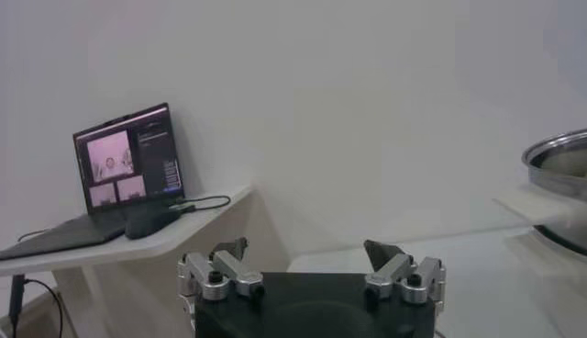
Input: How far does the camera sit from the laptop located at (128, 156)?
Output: 840 millimeters
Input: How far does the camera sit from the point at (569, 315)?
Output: 333 millimeters
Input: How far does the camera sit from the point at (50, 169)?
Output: 979 millimeters
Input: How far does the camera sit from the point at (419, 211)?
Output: 673 millimeters
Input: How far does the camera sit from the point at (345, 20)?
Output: 649 millimeters
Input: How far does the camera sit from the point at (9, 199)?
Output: 1071 millimeters
